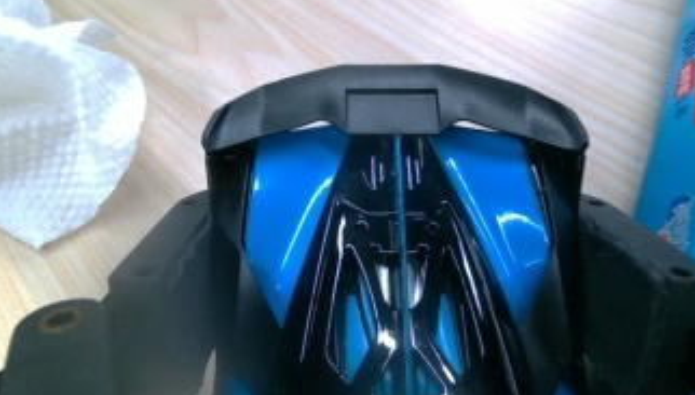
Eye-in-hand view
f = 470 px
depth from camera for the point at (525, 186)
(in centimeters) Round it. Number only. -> 8
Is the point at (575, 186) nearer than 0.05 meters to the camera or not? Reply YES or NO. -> NO.
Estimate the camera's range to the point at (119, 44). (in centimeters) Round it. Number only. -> 20
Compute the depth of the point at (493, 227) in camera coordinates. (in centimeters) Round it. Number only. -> 8
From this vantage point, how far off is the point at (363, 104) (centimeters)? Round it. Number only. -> 8
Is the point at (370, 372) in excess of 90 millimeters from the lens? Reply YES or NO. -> NO.
